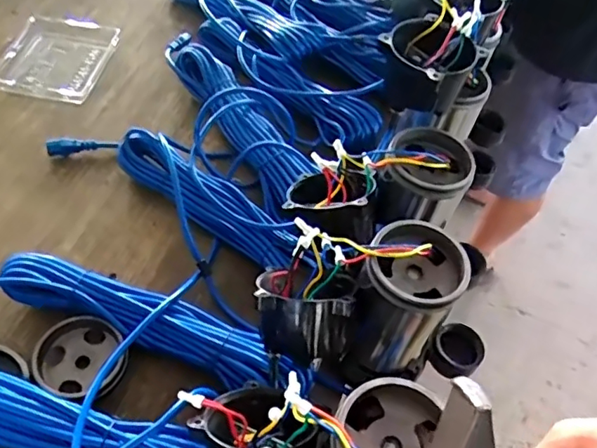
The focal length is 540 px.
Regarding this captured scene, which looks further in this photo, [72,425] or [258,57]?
[258,57]

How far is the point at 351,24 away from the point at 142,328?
2.247 feet

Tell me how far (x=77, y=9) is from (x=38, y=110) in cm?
24.7

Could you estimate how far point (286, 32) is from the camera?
87.0 cm

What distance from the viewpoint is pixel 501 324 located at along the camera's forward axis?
1.653 metres

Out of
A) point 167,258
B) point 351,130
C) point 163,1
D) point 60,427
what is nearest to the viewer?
point 60,427

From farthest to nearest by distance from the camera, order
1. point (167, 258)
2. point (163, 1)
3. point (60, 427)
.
point (163, 1) > point (167, 258) > point (60, 427)

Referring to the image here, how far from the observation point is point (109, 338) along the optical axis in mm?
592

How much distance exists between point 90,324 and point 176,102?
1.256ft

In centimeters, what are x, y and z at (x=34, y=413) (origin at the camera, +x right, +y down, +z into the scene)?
(-23.4, 16.8, 48.1)

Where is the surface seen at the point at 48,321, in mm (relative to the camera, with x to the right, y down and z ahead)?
(-280, 110, 607)

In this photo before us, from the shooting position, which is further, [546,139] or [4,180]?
[546,139]

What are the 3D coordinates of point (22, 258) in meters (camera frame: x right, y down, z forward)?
(-0.302, 0.038, 0.592)

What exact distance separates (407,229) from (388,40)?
218 millimetres

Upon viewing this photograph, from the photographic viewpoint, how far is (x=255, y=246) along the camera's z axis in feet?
2.184

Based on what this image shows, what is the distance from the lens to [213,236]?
2.283ft

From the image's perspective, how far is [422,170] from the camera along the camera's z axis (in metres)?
0.555

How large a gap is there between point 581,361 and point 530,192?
0.592 metres

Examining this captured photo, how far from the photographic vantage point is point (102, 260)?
0.667m

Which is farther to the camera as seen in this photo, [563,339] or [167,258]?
[563,339]

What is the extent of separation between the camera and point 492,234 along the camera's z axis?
1.770 m

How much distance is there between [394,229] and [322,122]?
0.338 metres

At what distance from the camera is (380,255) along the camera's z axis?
18.53 inches
